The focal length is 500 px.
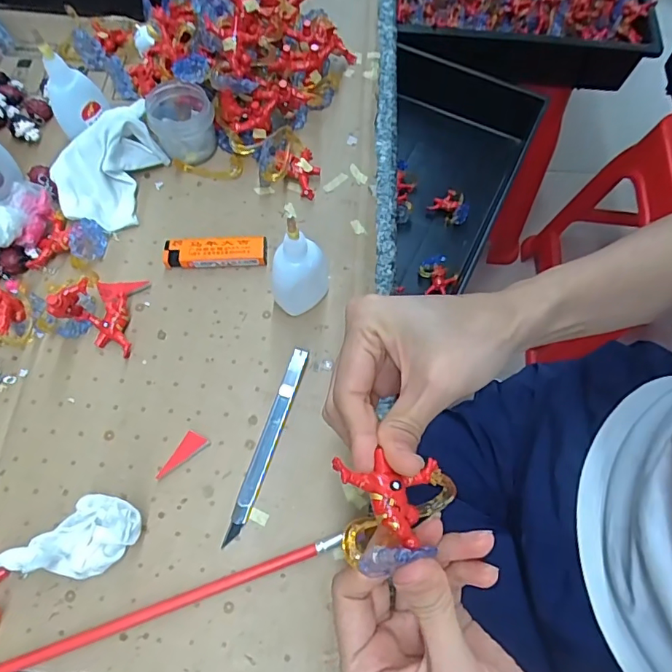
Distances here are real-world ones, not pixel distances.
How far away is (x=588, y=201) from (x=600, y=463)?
36.00 inches

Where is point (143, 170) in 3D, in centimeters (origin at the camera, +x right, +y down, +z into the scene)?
(-17.0, -14.7, 43.9)

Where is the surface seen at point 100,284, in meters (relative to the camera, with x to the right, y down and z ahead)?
(-0.185, -0.040, 0.390)

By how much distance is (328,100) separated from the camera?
1.564 feet

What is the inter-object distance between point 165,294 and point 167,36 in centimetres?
26.7

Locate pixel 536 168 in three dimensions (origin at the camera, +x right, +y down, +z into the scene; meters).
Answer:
(0.429, -0.359, 1.059)

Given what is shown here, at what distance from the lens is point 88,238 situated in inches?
15.43

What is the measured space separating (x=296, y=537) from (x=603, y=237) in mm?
1246

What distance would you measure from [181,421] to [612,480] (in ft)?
1.040

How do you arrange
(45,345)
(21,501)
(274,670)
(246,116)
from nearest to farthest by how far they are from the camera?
1. (274,670)
2. (21,501)
3. (45,345)
4. (246,116)

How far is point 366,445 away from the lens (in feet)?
0.730

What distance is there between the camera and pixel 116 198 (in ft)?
1.387

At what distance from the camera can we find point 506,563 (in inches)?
16.94

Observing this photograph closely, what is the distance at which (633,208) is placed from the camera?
1151 mm

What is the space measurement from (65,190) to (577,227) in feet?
3.758

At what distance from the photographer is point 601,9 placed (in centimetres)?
81.7

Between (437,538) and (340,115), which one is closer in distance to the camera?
(437,538)

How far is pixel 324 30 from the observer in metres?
0.464

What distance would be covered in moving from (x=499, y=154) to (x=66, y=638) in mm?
828

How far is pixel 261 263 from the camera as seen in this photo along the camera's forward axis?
0.397 m

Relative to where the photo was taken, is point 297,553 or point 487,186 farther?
point 487,186

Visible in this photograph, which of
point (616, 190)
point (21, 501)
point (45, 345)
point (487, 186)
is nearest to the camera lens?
point (21, 501)

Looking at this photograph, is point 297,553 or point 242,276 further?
point 242,276
